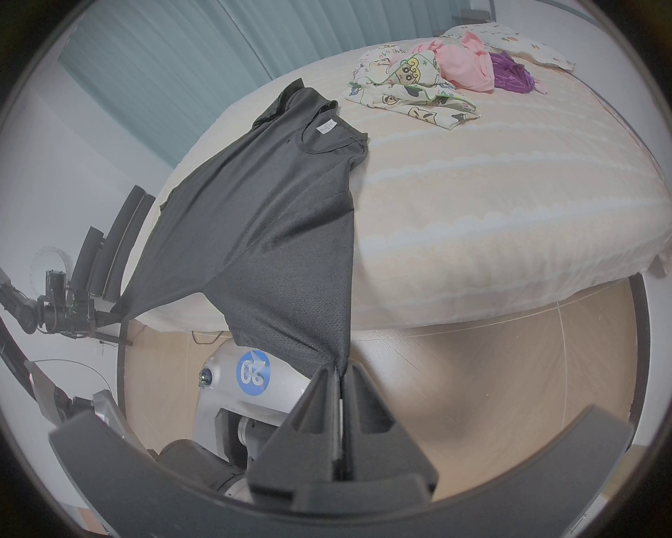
(1) Next: depth of the point at 225,372 minus depth of the point at 348,289. I need it in millimetres. Digits only.
Solution: 214
(2) Please report the distance between the lens and the point at 326,334. I need it in millimetres. Digits only.
Solution: 116
(3) Determine the distance from the point at 348,289 to the point at 326,334. I need it in millimetres. Digits only.
Solution: 35
(4) Camera distance of the point at 260,183, in millimetres? Digits only.
Solution: 232
(5) Work out how far the point at 215,277 is from the camera's viewpoint. I need it in millimetres. Digits only.
Solution: 188
(6) The point at 181,291 is how far from the camera, in millimetres? Digits only.
Solution: 219
(7) Distance of the point at 404,252 from the lens, in millimetres? Digits only.
Solution: 148
